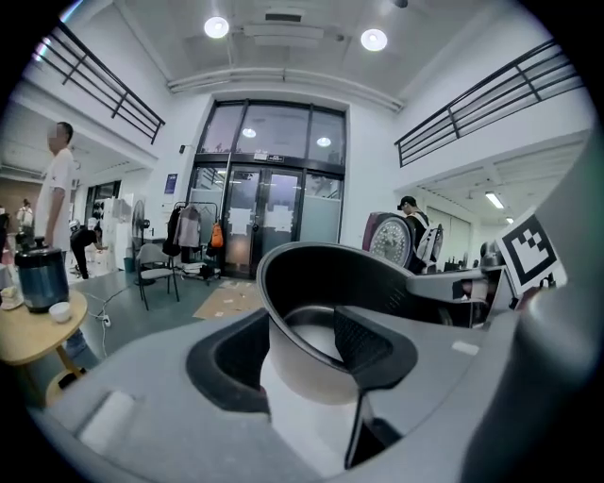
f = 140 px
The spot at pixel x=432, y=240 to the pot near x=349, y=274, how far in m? approx 1.52 metres
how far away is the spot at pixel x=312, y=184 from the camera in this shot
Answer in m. Depth: 2.97 metres.
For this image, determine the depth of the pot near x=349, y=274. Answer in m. The camera is 0.20 metres from the pot near x=349, y=274.
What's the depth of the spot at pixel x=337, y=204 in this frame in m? That's 3.06 metres.
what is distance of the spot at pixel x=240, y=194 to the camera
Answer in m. Maybe 2.80 metres.
